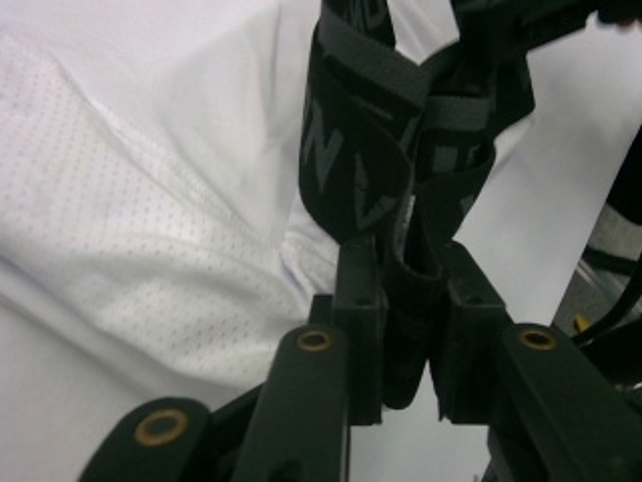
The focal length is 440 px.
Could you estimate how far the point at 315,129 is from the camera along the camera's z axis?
0.11 meters

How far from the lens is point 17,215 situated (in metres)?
0.12

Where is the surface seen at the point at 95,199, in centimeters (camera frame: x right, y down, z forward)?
(-6.5, -1.2, 13.4)

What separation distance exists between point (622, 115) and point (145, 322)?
0.30 metres

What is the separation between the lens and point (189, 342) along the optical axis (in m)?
0.13

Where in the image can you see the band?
[350,151]

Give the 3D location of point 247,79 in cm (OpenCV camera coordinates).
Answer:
(-2.7, -6.2, 16.9)

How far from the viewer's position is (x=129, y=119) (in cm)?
14.6

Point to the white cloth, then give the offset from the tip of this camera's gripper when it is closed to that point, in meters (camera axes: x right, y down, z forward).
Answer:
(117,229), offset (-0.080, -0.011, 0.021)

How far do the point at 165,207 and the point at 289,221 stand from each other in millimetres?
40

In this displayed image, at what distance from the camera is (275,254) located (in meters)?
0.15

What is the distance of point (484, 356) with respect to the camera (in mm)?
72

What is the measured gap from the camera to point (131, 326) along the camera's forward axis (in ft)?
0.41

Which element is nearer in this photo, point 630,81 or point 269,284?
point 269,284

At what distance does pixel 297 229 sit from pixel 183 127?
0.05 metres

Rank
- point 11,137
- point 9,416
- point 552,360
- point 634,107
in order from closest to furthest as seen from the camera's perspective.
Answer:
point 552,360 < point 9,416 < point 11,137 < point 634,107

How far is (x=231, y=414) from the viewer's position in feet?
0.21

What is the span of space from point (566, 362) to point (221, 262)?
10.5cm

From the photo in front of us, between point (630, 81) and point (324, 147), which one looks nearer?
point (324, 147)
